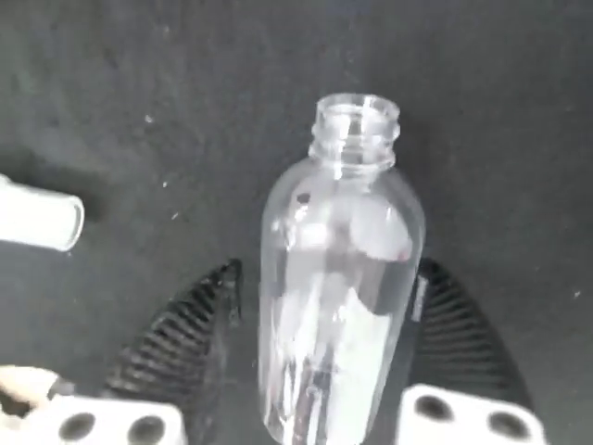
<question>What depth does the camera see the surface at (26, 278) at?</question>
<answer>0.162 m</answer>
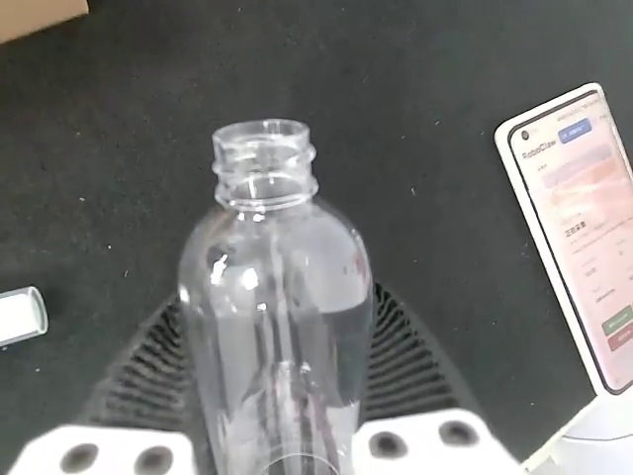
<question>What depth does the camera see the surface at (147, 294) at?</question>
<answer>0.179 m</answer>
